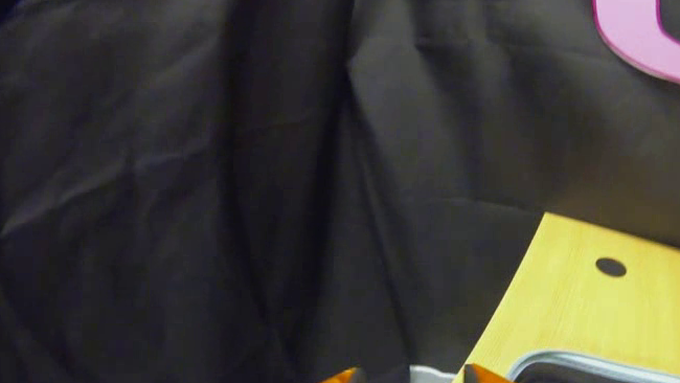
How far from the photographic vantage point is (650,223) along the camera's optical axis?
1.235 ft

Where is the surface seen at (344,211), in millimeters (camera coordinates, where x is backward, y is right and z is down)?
(-629, 8, 43)

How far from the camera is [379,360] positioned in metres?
0.723

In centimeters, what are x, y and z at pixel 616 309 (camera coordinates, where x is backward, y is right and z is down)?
(-27.8, 33.1, 15.5)

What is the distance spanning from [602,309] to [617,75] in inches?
14.95

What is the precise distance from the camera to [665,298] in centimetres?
26.2

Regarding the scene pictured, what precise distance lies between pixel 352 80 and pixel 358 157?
0.547 ft

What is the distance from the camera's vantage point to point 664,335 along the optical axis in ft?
0.699

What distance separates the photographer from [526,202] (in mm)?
537

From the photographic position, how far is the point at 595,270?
35.4 cm

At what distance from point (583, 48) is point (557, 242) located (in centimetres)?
35.1

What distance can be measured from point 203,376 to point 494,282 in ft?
2.030

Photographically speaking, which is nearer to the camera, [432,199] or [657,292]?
[657,292]

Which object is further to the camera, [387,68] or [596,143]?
[387,68]

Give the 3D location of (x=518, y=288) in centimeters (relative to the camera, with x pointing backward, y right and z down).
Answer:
(-35.8, 22.1, 13.5)

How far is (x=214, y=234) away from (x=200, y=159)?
12.4cm

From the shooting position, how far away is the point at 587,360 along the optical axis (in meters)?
0.174

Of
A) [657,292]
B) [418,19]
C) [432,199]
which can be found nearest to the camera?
[657,292]

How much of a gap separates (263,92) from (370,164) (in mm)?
263

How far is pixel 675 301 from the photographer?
9.85 inches

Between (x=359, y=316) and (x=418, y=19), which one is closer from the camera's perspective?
(x=418, y=19)

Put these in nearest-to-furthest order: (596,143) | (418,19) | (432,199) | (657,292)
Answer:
(657,292)
(596,143)
(418,19)
(432,199)

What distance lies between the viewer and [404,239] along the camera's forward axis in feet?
2.233
